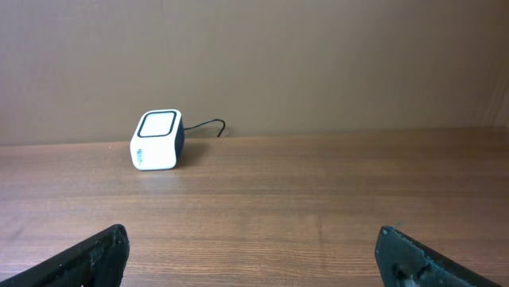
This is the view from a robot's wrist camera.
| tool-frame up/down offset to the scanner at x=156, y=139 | 131 mm down |
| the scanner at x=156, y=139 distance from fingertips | 447 mm |
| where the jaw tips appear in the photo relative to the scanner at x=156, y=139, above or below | below |
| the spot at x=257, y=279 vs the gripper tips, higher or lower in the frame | lower |
